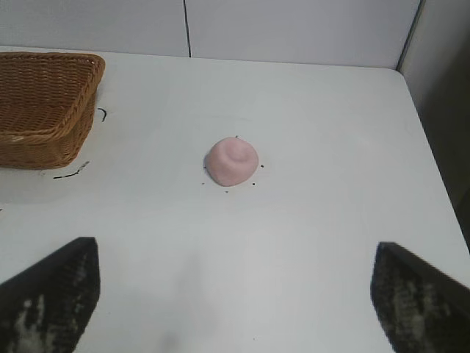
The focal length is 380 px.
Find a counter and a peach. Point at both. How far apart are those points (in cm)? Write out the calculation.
Counter: pixel (308, 243), depth: about 41.6 cm
Peach: pixel (232, 161), depth: about 46.3 cm
Offset across the image: about 12.5 cm
Depth offset = 46.3 - 41.6 = 4.7 cm
Total distance = sqrt(offset across the image^2 + depth offset^2) = sqrt(12.5^2 + 4.7^2) = 13.4 cm
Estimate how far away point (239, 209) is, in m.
0.448
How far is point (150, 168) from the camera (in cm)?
49.4
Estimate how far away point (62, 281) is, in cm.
9.7
